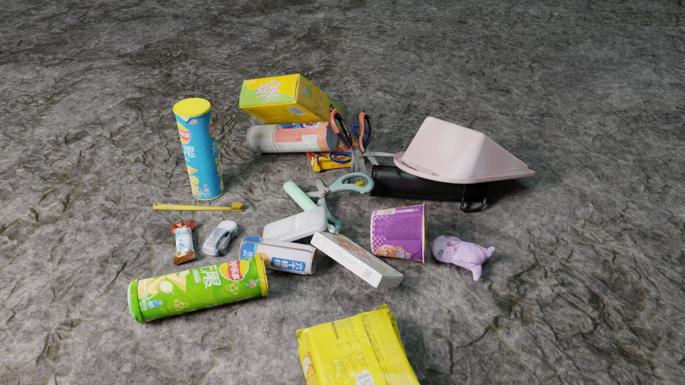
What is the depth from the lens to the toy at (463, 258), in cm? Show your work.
Edges: (432, 243), (482, 270)
Real size across the view ≈ 10.3 cm
Size in the image = √((482 - 432)² + (270 - 243)²) = 57 px
Focal length ≈ 490 px
Distance from the camera = focal length × real size / size in the image = 490 × 10.3 / 57 = 88.5 cm
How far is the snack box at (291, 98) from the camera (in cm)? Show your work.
Edges: (239, 106), (336, 101)
Real size across the view ≈ 22.8 cm
Size in the image = √((336 - 239)² + (106 - 101)²) = 97 px
Distance from the camera = focal length × real size / size in the image = 490 × 22.8 / 97 = 115.2 cm
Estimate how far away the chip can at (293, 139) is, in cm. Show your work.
Edges: (246, 139), (338, 137)
Real size across the view ≈ 21.3 cm
Size in the image = √((338 - 246)² + (139 - 137)²) = 92 px
Distance from the camera = focal length × real size / size in the image = 490 × 21.3 / 92 = 113.4 cm
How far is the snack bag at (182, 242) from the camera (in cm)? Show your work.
Edges: (182, 221), (185, 262)
Real size across the view ≈ 7.8 cm
Size in the image = √((185 - 182)² + (262 - 221)²) = 41 px
Distance from the camera = focal length × real size / size in the image = 490 × 7.8 / 41 = 93.2 cm
